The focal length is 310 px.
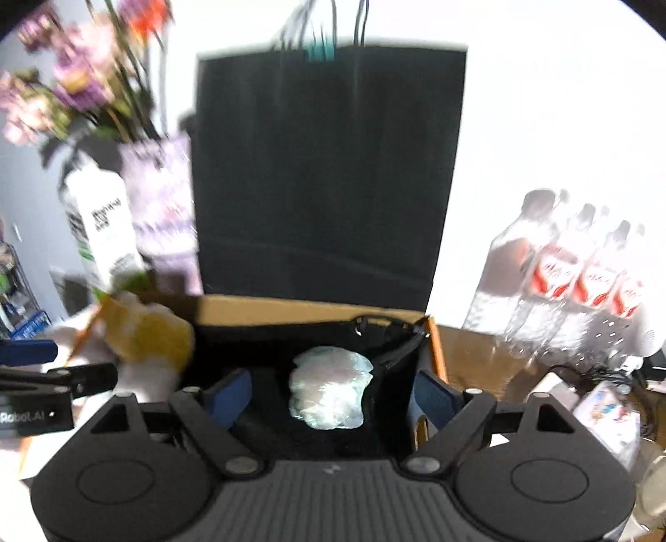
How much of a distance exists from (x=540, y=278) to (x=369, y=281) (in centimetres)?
19.8

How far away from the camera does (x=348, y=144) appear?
0.227 meters

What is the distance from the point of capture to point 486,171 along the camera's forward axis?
0.942ft

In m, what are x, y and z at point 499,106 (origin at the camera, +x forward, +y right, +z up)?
(0.240, 0.170, 0.199)

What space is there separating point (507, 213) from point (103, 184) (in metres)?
0.496

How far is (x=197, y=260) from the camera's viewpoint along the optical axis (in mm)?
366

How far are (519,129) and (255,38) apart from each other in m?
0.277

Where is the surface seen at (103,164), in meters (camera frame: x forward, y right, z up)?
(0.295, -0.305, 0.178)

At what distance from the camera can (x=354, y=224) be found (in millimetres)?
260

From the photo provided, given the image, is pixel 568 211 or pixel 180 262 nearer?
pixel 568 211

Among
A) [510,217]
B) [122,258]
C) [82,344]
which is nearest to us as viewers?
[82,344]

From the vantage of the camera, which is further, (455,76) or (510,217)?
(510,217)

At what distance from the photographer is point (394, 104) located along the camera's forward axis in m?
0.195

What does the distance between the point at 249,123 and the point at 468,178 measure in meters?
0.233

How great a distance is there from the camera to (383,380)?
0.236 m

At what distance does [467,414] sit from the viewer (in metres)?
0.077

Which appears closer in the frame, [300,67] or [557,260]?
[300,67]

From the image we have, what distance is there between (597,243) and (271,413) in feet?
1.289

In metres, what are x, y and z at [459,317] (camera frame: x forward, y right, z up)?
(0.408, 0.175, -0.026)

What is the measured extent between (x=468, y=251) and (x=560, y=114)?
0.206 metres

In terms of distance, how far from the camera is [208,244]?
12.63 inches

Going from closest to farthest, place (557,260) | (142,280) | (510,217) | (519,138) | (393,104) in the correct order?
(393,104) → (519,138) → (557,260) → (510,217) → (142,280)

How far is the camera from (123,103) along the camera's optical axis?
218mm
